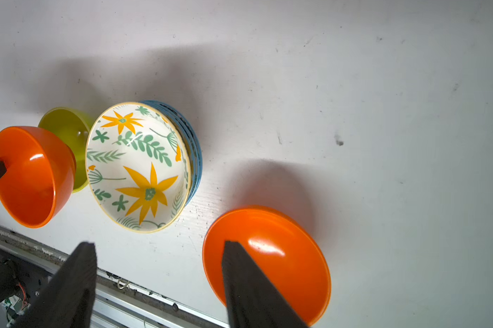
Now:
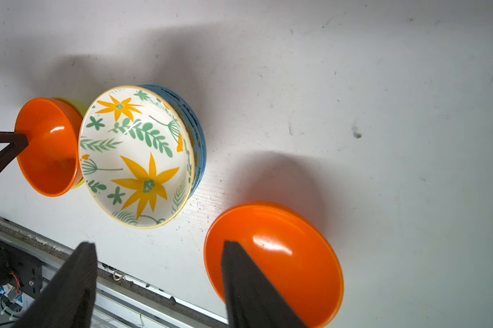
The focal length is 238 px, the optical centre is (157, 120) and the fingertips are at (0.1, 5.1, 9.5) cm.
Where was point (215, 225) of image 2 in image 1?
[212, 228]
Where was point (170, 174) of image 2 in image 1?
[169, 182]
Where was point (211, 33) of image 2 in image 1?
[205, 52]
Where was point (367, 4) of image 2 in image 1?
[341, 25]
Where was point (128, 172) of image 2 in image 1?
[131, 181]
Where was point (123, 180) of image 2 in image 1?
[126, 189]
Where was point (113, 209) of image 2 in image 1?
[118, 215]
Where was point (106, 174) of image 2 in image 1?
[110, 183]
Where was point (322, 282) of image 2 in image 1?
[313, 281]
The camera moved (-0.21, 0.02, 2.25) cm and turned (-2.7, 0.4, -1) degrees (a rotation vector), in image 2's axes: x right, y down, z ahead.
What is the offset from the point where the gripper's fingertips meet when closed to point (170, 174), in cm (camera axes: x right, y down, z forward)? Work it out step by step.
Same point in image 1: (169, 182)
Lens distortion: small
With the camera's turn undone = (169, 182) rotated by (2.7, -0.4, 1) degrees = (166, 170)
Disparity in x = 166 − 170 = -4 px, too small to triangulate
Depth by eye ≈ 24.4 cm
Right of the camera ≈ 1.4 cm
Down from the camera ≈ 5.2 cm
From the fingertips = (right, down, depth) − fingertips = (1.4, 5.2, 24.4) − (0.1, 5.1, 9.5) = (1.3, 0.1, 14.9) cm
Between the fingers? no
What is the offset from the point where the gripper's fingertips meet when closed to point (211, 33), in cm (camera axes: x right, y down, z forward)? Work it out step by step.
Same point in image 1: (205, 52)
Lens distortion: small
With the camera's turn undone = (205, 52) rotated by (2.7, -0.4, 1) degrees = (205, 41)
Disparity in y = 41 − 33 = 8 px, too small to triangulate
Depth by eye ≈ 26.1 cm
Right of the camera ≈ 6.0 cm
Down from the camera ≈ -8.9 cm
From the fingertips = (right, down, depth) − fingertips = (6.0, -8.9, 26.1) − (0.1, 5.1, 9.5) = (5.9, -14.0, 16.6) cm
Between the fingers? no
